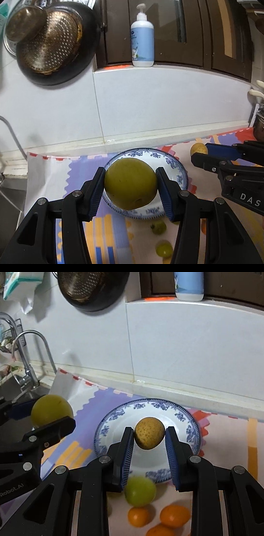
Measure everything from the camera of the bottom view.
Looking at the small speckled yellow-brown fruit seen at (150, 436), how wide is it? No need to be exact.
0.03 metres
